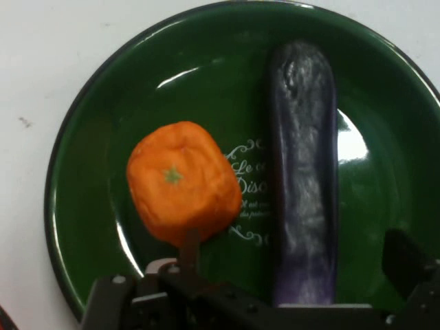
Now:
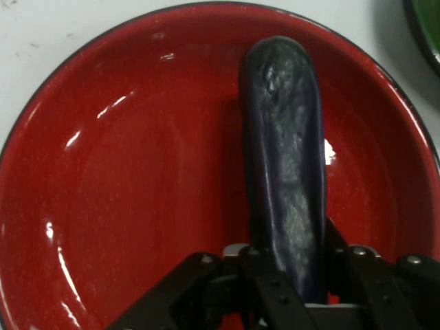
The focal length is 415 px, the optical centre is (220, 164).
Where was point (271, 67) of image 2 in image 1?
moved
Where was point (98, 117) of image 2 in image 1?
out of view
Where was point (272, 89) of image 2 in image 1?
moved
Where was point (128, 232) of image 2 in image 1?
out of view
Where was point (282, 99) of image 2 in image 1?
moved
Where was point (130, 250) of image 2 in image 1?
out of view
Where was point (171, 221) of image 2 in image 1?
out of view
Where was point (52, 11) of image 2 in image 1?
out of view
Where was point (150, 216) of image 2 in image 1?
out of view
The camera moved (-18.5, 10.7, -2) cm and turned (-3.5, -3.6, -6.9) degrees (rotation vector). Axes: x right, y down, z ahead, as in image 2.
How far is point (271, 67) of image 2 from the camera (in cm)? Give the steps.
In image 1: it moved, so can't triangulate
Depth by eye: about 16.9 cm
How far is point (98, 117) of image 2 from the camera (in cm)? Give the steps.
In image 1: out of view, so can't triangulate
Depth by eye: about 26.3 cm
